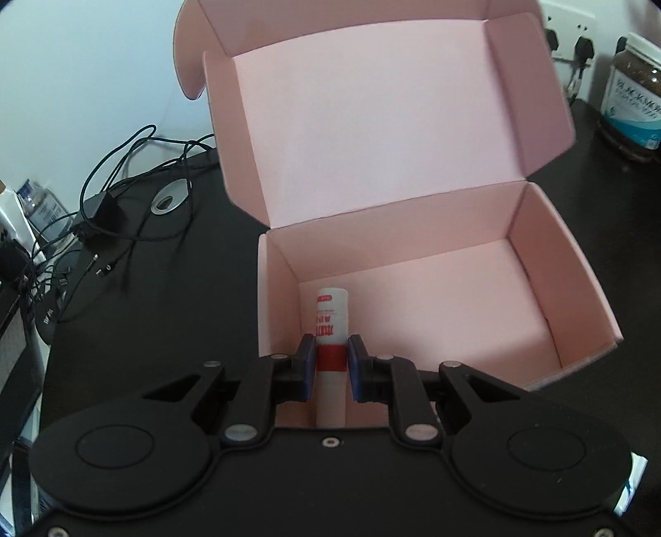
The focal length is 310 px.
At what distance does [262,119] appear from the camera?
0.156 m

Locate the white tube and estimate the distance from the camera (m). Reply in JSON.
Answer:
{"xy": [329, 330], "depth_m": 0.142}

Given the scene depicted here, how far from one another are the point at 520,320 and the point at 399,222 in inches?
4.15

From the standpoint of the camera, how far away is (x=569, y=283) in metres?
0.141

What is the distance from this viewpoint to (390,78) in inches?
5.86

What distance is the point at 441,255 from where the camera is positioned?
0.213 m

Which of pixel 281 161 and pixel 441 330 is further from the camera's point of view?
pixel 441 330

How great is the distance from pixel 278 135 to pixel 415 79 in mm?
86

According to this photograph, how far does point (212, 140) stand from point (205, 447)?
1.346 feet

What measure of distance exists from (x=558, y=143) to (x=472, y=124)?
5.4cm

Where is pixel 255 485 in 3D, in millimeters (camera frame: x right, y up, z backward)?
(-13, -39, -44)

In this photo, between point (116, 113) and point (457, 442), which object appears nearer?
point (457, 442)

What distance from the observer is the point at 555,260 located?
0.499 feet

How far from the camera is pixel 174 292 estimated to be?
0.815 feet

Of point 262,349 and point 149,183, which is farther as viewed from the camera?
point 149,183

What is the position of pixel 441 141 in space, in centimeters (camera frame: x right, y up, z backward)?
(6.4, 7.5, -16.1)

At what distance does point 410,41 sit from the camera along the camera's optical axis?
0.456 feet

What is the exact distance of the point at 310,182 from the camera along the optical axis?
0.553ft
